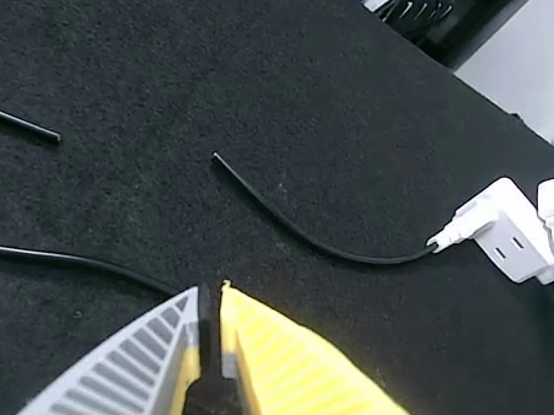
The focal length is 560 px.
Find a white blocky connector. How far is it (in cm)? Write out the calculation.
Location: (499, 217)
Endpoints: (464, 205), (527, 279)
Apparent size = sqrt((527 - 464)^2 + (279 - 205)^2) = 97 px
True size: about 4.9 cm
Distance = focal length * true size / apparent size = 560 * 4.9 / 97 = 28.3 cm
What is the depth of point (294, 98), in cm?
29.4
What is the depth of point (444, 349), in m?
0.244
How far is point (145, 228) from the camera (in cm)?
20.6
